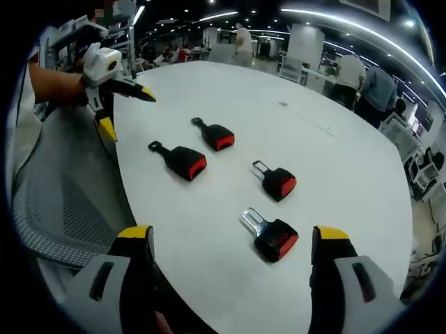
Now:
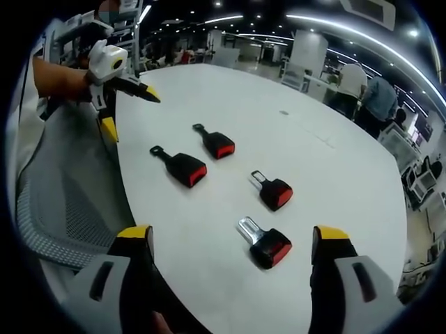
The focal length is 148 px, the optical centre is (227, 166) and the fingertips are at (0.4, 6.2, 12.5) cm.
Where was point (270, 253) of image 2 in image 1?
[276, 245]
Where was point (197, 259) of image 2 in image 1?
[200, 255]
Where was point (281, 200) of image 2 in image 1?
[284, 190]
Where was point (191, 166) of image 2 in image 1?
[190, 159]
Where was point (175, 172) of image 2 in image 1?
[175, 166]
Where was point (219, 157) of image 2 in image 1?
[219, 149]
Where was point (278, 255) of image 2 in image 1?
[284, 246]
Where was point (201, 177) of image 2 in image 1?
[200, 169]
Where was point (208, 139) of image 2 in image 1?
[206, 132]
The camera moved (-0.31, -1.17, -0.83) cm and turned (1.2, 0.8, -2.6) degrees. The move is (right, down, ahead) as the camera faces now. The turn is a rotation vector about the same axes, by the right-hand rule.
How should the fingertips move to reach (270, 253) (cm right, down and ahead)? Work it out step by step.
Same point in image 1: (276, 245)
Lens distortion: too large to triangulate
Depth ≈ 18.1 cm
Right of the camera ≈ 6.2 cm
Down from the camera ≈ 12.6 cm
Offset = (right, down, depth) - fingertips = (6.2, 12.6, 18.1) - (0.4, 6.2, 12.5) = (5.8, 6.4, 5.6) cm
Between the fingers? no
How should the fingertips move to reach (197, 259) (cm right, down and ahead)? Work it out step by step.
Same point in image 1: (200, 255)
Lens distortion: too large to triangulate
Depth ≈ 18.6 cm
Right of the camera ≈ -4.4 cm
Down from the camera ≈ 14.0 cm
Offset = (right, down, depth) - fingertips = (-4.4, 14.0, 18.6) - (0.4, 6.2, 12.5) = (-4.8, 7.8, 6.1) cm
Between the fingers? no
